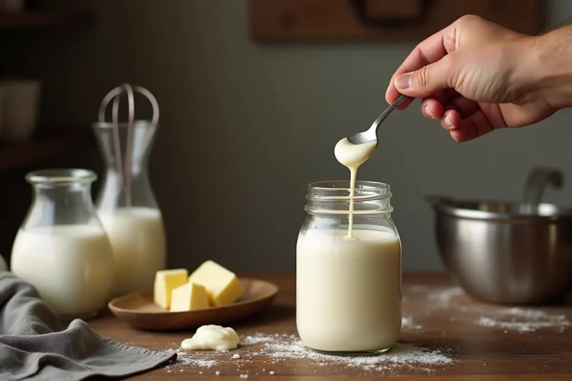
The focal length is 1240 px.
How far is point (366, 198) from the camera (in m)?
1.024
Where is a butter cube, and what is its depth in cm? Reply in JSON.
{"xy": [217, 283], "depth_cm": 116.2}
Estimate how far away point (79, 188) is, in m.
1.189
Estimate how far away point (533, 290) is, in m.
1.211
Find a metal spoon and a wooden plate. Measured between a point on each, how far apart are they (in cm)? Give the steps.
Metal spoon: pixel (375, 125), depth: about 106.1 cm
Wooden plate: pixel (195, 318), depth: about 111.0 cm
Gap in the image plane: about 23.1 cm
Depth gap = 111.0 - 106.1 = 4.9 cm
Total distance = sqrt(gap in the image plane^2 + depth gap^2) = sqrt(23.1^2 + 4.9^2) = 23.6 cm
